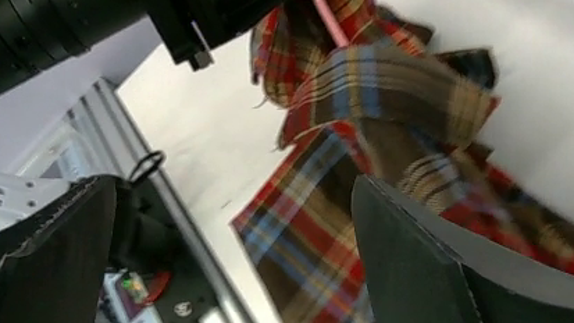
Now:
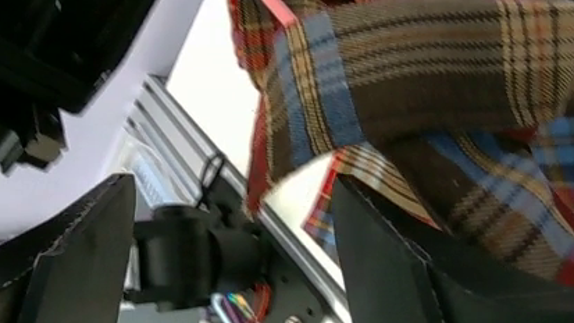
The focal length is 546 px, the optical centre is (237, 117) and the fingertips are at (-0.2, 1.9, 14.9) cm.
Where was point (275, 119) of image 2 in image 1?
[321, 94]
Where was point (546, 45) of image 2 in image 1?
[472, 109]
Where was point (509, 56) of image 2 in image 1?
[453, 107]
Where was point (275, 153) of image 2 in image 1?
[318, 111]
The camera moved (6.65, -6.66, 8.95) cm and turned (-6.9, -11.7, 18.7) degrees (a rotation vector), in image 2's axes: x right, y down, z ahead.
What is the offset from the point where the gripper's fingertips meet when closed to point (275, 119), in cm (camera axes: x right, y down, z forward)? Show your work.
Match in image 1: (321, 94)
Lens distortion: small
With the camera's turn undone = (321, 94) rotated by (6.9, 11.7, -18.7) degrees = (417, -21)
Disparity in x = 417 - 275 = 142 px
Pixels from centre = 417 - 237 = 180 px
Depth = (focal length * move right - pixels from centre * move ahead) / disparity = (546 * 6.65 - 180 * 8.95) / 142 = (3630.9 - 1611) / 142 = 2019.9 / 142 = 14.2 cm
Right of the camera = (x - centre x) * depth / focal length = (275 - 237) * 14.2 / 546 = 1.0 cm
Down from the camera = (y - centre y) * depth / focal length = (119 - 117) * 14.2 / 546 = 0.1 cm
Offset = (right, down, depth) - fingertips = (1.0, 0.1, 14.2) - (-0.2, 1.9, 14.9) = (1.2, -1.8, -0.7) cm
Would the fingertips close on that exact spot? maybe
